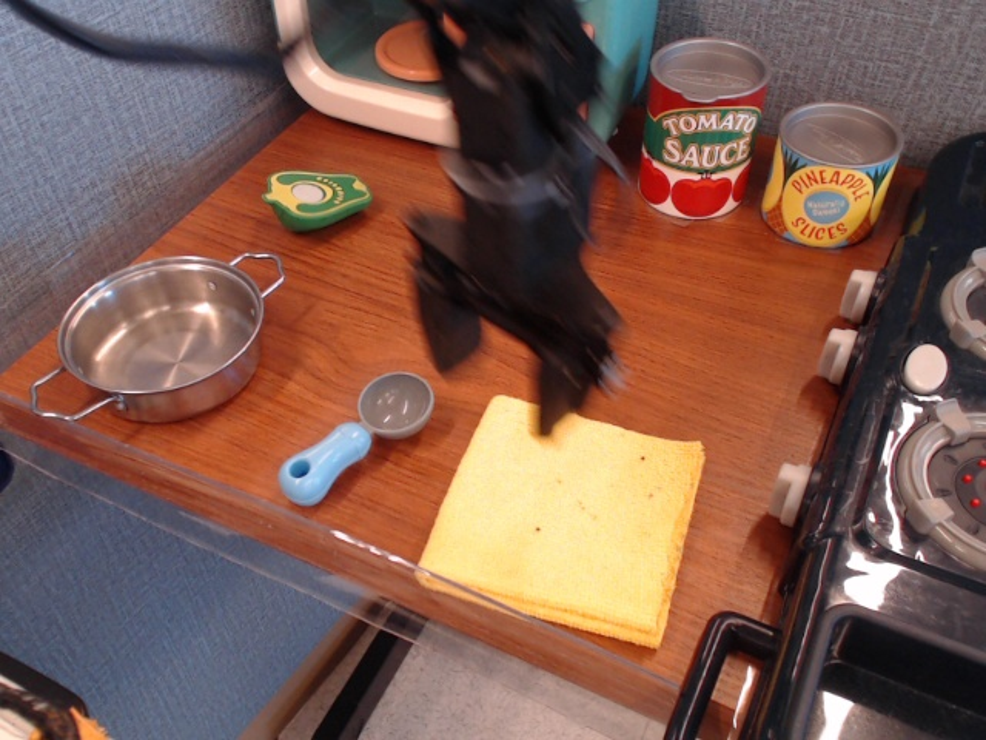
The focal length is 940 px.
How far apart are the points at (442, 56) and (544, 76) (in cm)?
3.4
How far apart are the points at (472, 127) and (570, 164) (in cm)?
3.8
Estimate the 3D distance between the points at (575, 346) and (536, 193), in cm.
5.8
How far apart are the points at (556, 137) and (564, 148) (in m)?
0.018
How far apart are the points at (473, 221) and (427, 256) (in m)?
0.049
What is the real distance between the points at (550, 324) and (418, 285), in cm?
5.7
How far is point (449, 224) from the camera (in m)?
0.361
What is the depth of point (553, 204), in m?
0.318
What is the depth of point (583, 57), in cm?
28.3
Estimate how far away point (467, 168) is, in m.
0.306
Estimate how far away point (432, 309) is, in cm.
36.8
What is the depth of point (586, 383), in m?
0.339
